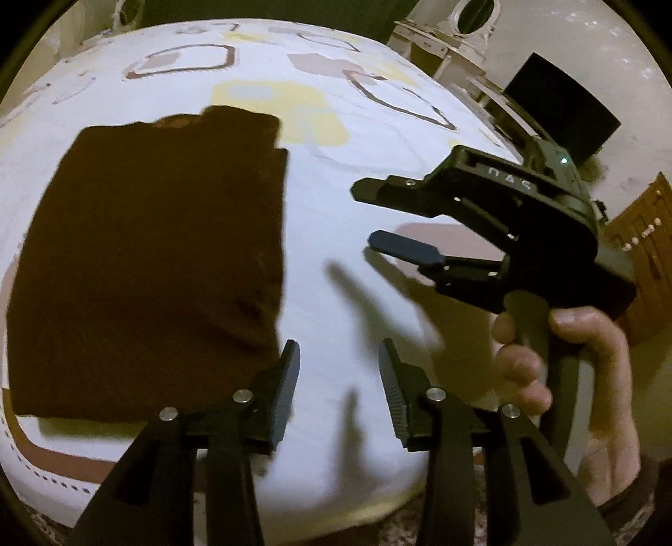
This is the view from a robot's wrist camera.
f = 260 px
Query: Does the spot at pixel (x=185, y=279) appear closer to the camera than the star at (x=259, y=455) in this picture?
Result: I don't see the star anywhere in the frame.
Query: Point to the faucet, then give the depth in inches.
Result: This photo doesn't show any faucet.
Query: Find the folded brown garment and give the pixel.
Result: (x=147, y=260)
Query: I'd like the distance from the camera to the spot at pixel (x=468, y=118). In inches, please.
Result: 22.9 inches
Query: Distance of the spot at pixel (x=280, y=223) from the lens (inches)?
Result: 7.3 inches
